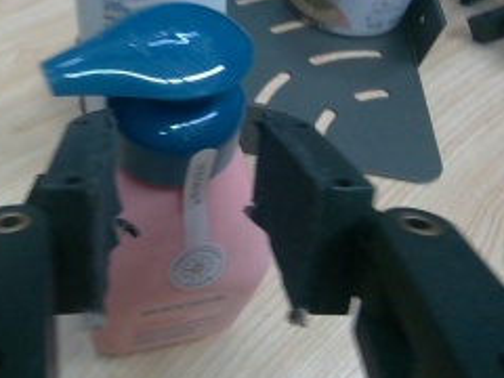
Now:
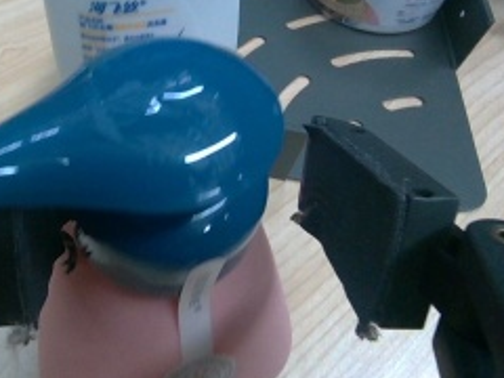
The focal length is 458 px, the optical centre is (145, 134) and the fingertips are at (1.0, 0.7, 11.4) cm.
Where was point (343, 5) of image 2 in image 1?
[318, 12]
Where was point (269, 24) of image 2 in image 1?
[255, 29]
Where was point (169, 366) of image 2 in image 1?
[176, 250]
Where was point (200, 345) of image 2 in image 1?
[199, 234]
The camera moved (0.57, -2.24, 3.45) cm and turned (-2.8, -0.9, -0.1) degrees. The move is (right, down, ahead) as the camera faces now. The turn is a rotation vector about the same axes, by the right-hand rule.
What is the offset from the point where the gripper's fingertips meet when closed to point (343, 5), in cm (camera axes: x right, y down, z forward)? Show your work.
Match in image 1: (318, 12)
Lens distortion: small
Corrected for the turn = (318, 12) rotated by (2.8, 0.9, 0.1) degrees = (329, -13)
Shift in y = -13 - 5 = -18 px
Pixels from centre = -13 - 134 = -147 px
Depth = (focal length * move down - pixels from centre * move ahead) / shift = (458 * (-2.24) - (-147) * 3.45) / (-18) = (-1025.92 - (-507.15)) / (-18) = -518.77 / (-18) = 28.8 cm
Right of the camera: about 12.6 cm
Down from the camera: about -8.2 cm
From the fingertips = (right, down, depth) - fingertips = (12.6, -8.2, 28.8) - (1.0, 0.7, 11.4) = (11.6, -8.9, 17.4) cm
Between the fingers? no
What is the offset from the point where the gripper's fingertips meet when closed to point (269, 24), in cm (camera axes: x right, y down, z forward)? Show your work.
Match in image 1: (255, 29)
Lens distortion: small
Corrected for the turn = (255, 29) rotated by (2.8, 0.9, 0.1) degrees = (264, 5)
Shift in y = 5 - 24 = -19 px
Pixels from centre = 5 - 134 = -129 px
Depth = (focal length * move down - pixels from centre * move ahead) / shift = (458 * (-2.24) - (-129) * 3.45) / (-19) = (-1025.92 - (-445.05)) / (-19) = -580.87 / (-19) = 30.6 cm
Right of the camera = (x - centre x) * depth / focal length = (269 - 145) * 30.6 / 458 = 8.3 cm
Down from the camera = (y - centre y) * depth / focal length = (24 - 134) * 30.6 / 458 = -7.3 cm
From the fingertips = (right, down, depth) - fingertips = (8.3, -7.3, 30.6) - (1.0, 0.7, 11.4) = (7.3, -8.0, 19.2) cm
Between the fingers? no
